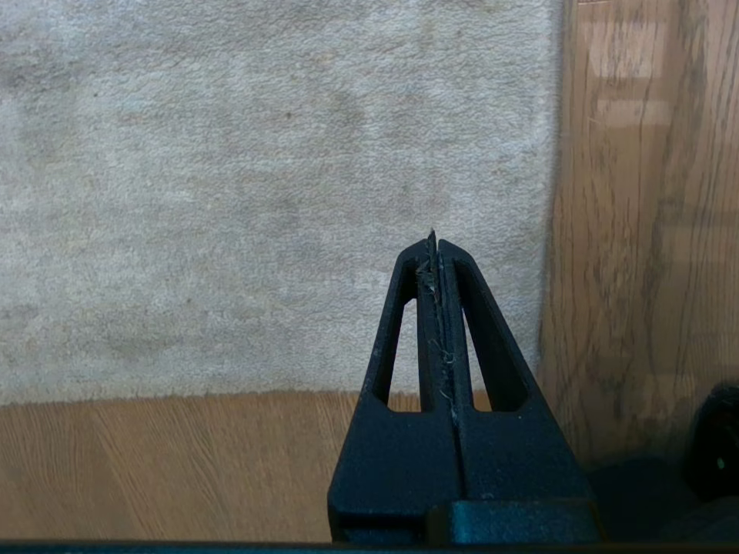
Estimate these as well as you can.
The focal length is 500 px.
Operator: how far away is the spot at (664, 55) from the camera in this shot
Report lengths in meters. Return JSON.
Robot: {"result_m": 0.384}
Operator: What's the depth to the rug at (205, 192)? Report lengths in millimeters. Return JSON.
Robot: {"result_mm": 446}
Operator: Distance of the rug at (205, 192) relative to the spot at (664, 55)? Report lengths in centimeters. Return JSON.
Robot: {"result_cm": 39.9}
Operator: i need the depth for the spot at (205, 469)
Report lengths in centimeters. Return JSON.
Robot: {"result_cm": 58.8}
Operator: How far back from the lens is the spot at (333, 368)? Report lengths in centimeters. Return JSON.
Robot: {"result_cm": 50.7}
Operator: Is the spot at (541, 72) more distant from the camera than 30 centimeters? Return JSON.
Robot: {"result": true}
